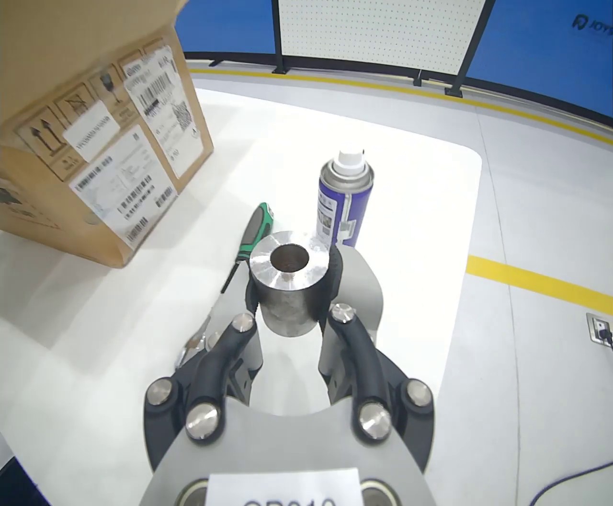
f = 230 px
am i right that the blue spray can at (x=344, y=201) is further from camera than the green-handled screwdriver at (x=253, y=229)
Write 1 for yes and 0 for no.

0

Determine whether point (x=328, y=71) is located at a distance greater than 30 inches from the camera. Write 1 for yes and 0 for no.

1

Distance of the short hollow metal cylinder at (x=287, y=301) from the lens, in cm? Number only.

10

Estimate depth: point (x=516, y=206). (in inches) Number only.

43

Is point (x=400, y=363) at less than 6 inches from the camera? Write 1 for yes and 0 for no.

0

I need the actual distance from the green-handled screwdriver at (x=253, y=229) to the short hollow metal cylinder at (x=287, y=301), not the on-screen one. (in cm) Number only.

15

